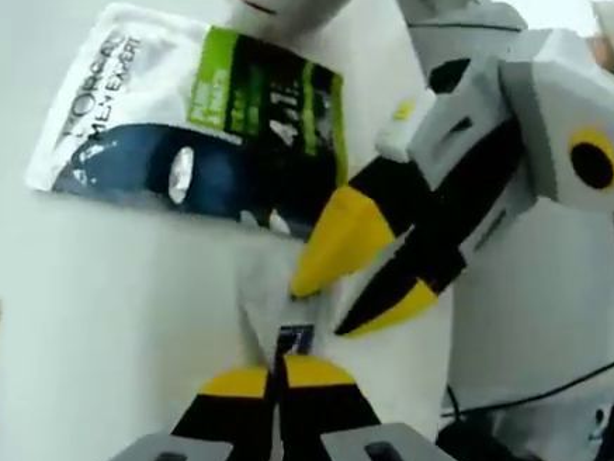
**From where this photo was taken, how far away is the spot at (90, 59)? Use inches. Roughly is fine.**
The z-distance from the camera to the spot at (90, 59) is 4 inches.

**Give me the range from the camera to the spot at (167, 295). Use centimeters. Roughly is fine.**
Looking through the camera, the spot at (167, 295) is about 11 centimeters away.

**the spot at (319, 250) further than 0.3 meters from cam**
no

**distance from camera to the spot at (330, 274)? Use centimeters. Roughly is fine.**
The spot at (330, 274) appears at a camera distance of 11 centimeters.

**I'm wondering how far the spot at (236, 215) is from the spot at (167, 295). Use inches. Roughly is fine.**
Taking depth into account, the spot at (167, 295) and the spot at (236, 215) are 2 inches apart.

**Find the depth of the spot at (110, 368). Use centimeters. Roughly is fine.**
The spot at (110, 368) appears at a camera distance of 9 centimeters.

